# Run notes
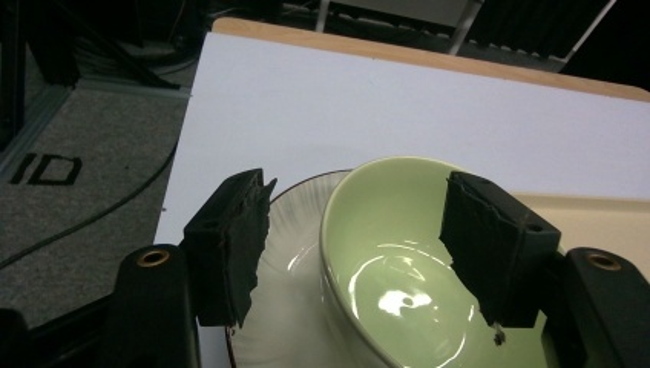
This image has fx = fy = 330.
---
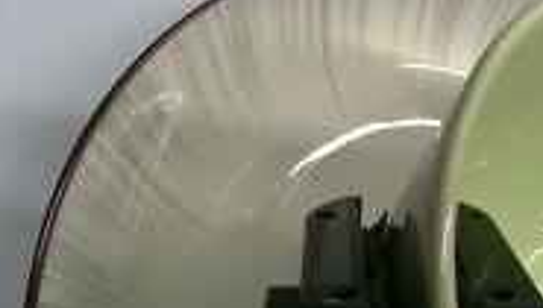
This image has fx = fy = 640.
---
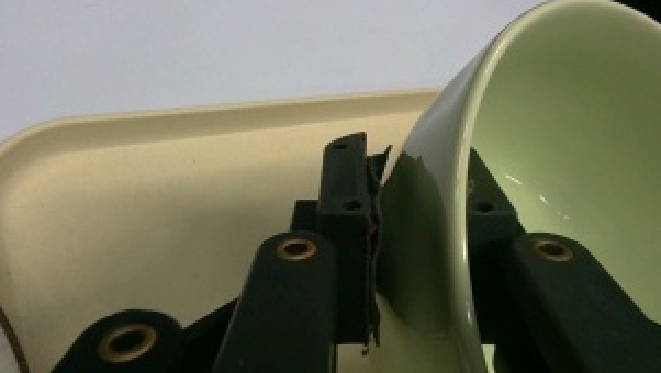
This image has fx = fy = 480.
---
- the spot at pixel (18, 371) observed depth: 11.8cm.
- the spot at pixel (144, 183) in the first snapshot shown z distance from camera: 100.1cm.
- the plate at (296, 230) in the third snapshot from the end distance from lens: 20.2cm.
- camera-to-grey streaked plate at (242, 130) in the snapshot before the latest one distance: 13.6cm.
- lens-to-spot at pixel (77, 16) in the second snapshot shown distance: 15.6cm.
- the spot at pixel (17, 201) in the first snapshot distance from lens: 87.6cm.
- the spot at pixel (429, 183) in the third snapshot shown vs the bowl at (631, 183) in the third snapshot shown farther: The bowl at (631, 183) in the third snapshot shown.
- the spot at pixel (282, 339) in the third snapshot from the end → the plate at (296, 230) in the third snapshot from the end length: 6.2cm.
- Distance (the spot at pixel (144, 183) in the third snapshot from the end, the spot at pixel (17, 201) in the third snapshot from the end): 30.2cm.
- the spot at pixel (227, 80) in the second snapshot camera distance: 13.2cm.
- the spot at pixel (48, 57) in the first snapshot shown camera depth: 116.1cm.
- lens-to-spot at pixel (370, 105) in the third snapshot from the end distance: 34.6cm.
